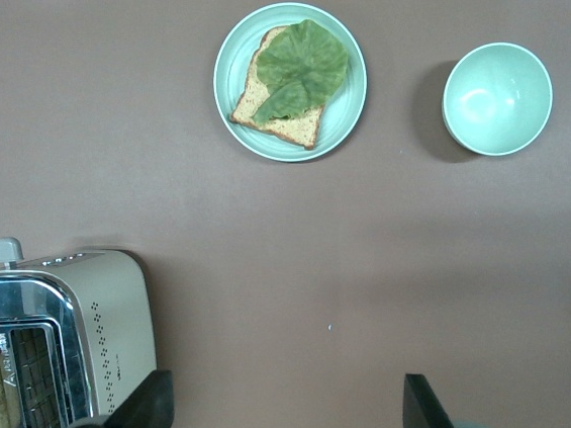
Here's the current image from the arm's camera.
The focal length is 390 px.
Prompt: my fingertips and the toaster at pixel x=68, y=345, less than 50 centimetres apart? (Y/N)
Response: Y

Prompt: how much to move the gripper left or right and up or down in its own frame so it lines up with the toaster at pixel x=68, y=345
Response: left by 23.6 centimetres, then down by 5.6 centimetres

